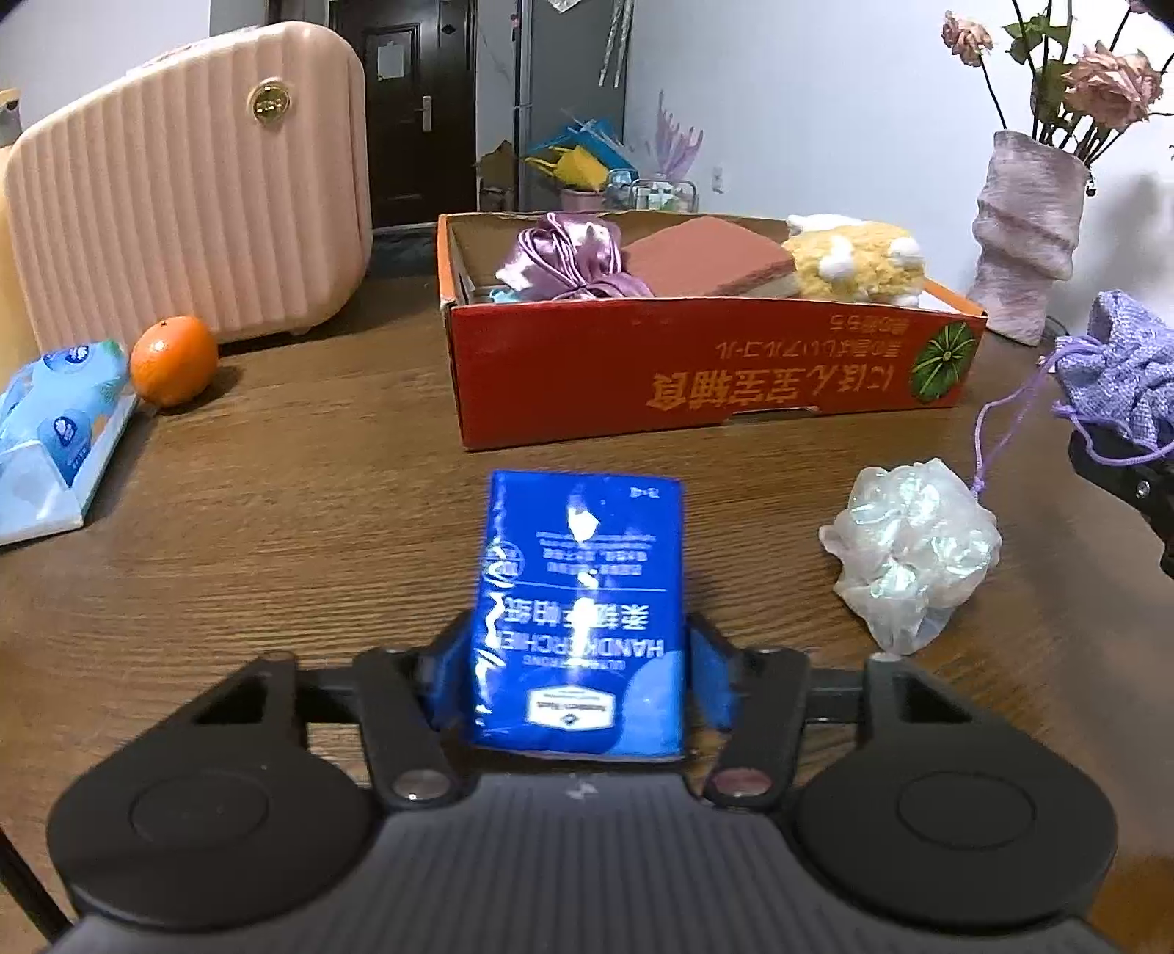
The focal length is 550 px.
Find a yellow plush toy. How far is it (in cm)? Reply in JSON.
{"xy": [845, 260], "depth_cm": 24.7}
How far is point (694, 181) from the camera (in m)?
1.776
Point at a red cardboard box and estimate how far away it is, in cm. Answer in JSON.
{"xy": [540, 372], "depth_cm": 22.9}
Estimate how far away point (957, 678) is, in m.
0.155
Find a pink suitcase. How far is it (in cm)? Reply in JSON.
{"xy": [205, 183], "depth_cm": 25.6}
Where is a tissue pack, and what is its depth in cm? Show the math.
Pixel: (577, 650)
Edge pixels: (474, 611), (682, 618)
Size in pixels = √((682 - 474)² + (618 - 611)²) = 208 px
Physical size ≈ 5.1 cm
Distance = focal length · physical size / size in pixels = 550 · 5.1 / 208 = 13.5 cm
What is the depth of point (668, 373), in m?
0.245
